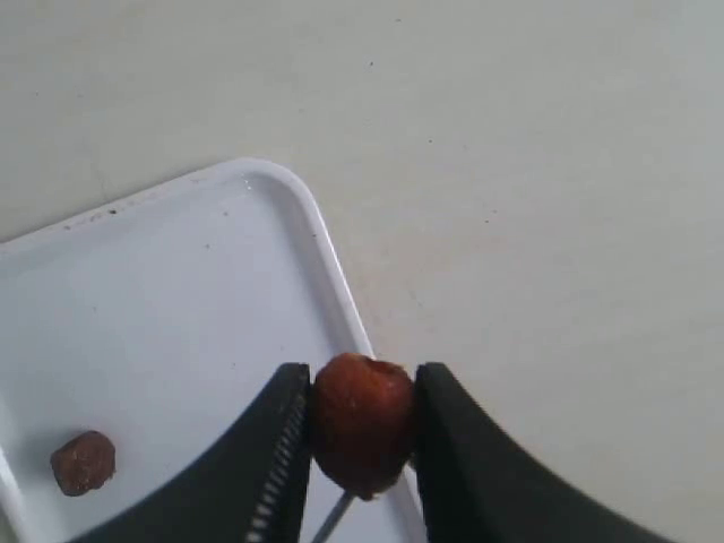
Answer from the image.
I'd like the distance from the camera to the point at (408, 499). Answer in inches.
The point at (408, 499) sits about 10.5 inches away.
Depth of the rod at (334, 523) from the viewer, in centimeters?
Depth: 27.0 centimeters.
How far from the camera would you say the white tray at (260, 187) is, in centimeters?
Roughly 24.6 centimeters.
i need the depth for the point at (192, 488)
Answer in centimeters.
I'd estimate 7.2 centimeters.
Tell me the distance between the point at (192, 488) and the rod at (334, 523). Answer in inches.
It's about 8.7 inches.
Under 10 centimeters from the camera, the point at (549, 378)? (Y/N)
N
